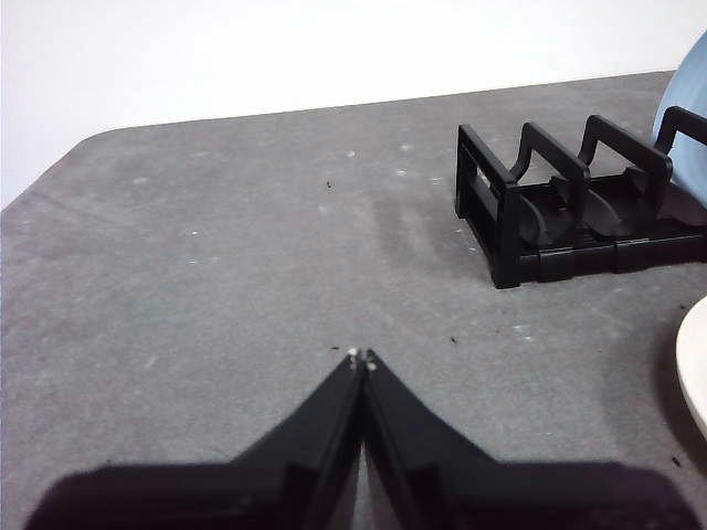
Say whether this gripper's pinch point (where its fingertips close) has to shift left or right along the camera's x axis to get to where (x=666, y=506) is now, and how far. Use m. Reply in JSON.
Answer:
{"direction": "right", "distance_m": 0.031}

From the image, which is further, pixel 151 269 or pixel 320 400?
pixel 151 269

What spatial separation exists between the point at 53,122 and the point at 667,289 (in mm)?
780

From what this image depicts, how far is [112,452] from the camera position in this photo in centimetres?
25.7

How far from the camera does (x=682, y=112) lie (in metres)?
0.386

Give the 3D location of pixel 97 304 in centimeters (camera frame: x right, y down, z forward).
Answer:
(-19.2, 2.8, 36.6)

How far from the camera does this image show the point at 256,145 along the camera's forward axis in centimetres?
62.6

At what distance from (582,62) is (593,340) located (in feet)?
1.935

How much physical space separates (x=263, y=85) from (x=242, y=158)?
0.606ft

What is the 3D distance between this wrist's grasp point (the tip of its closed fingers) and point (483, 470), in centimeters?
7.8

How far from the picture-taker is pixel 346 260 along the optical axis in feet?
1.281

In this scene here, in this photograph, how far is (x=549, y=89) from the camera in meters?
0.720

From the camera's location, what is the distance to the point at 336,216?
0.452 m

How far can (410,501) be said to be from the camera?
7.0 cm

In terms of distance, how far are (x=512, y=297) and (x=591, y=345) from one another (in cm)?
6.0

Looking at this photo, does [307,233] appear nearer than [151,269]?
No

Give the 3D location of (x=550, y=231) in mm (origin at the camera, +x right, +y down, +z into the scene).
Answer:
(134, -24, 356)

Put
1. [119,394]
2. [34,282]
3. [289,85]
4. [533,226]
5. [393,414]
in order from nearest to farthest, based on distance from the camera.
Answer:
[393,414]
[119,394]
[533,226]
[34,282]
[289,85]

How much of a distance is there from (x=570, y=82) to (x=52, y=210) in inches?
27.41

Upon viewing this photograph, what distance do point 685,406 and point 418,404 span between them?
0.718 ft

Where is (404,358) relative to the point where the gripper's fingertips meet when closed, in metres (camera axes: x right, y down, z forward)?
(0.025, 0.028, 0.163)

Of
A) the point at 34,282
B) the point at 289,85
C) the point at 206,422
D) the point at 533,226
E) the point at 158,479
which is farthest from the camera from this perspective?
the point at 289,85

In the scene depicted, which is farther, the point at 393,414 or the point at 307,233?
the point at 307,233

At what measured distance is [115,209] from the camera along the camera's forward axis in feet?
1.639

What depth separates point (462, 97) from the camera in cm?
72.4

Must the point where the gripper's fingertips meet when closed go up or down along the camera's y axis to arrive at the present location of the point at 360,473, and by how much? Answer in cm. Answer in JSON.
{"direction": "down", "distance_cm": 7.0}

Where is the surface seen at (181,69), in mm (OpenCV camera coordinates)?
(-250, -273, 700)
